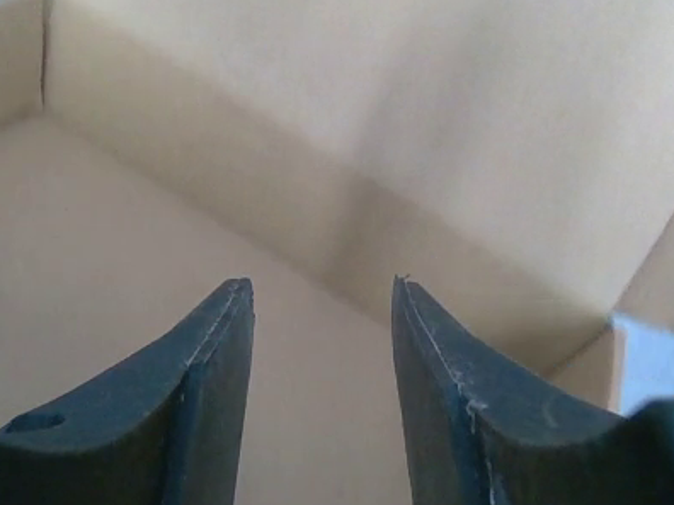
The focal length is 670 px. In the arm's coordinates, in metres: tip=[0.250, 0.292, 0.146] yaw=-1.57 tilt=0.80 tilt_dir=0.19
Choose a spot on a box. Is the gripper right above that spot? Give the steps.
Box: at (526, 55)
Where the gripper would land: (383, 226)
Error right in the picture ≈ 0.056 m
Error up in the picture ≈ 0.069 m
Picture right, in the arm's axes = (cos(yaw), sin(yaw)) = (cos(-1.57), sin(-1.57)) = (0.001, -1.000)
Picture up, in the arm's axes = (-sin(yaw), cos(yaw)) = (1.000, 0.001)
Move = error right × picture right + error up × picture up = 0.056 × (0.001, -1.000) + 0.069 × (1.000, 0.001) = (0.069, -0.056) m
Target = tip + move = (0.250, 0.292) + (0.069, -0.056) = (0.319, 0.236) m
Distance to move = √(0.069² + (-0.056)²) = 0.089 m
Lined up (within 0.02 m)? 0.089 ≥ 0.02, so no
